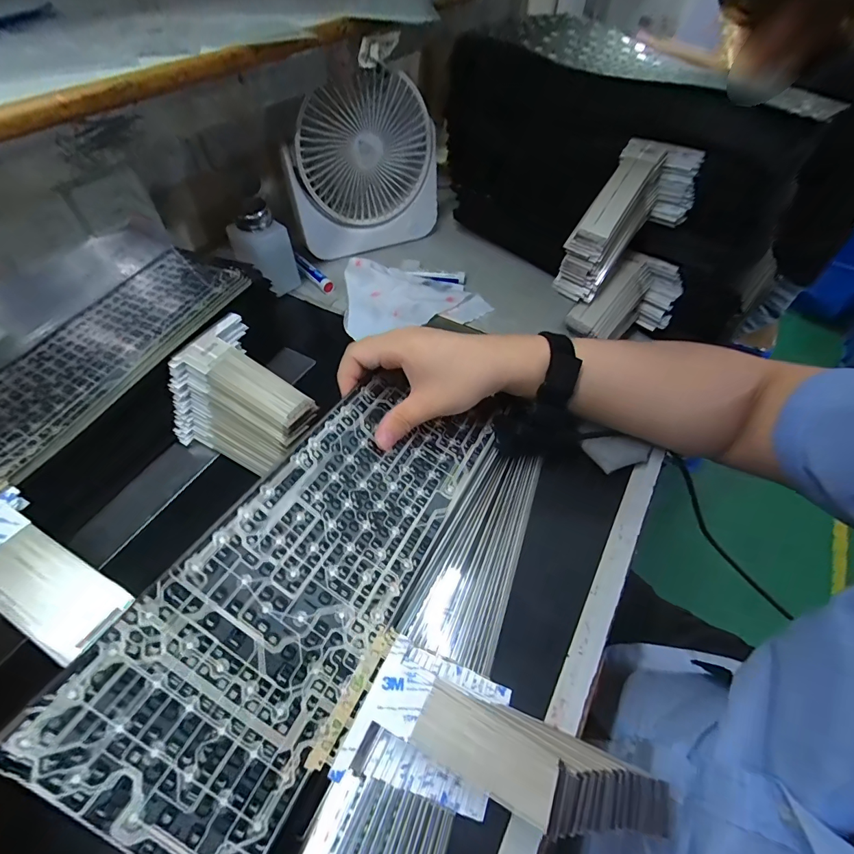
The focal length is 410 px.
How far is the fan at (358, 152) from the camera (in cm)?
50.4
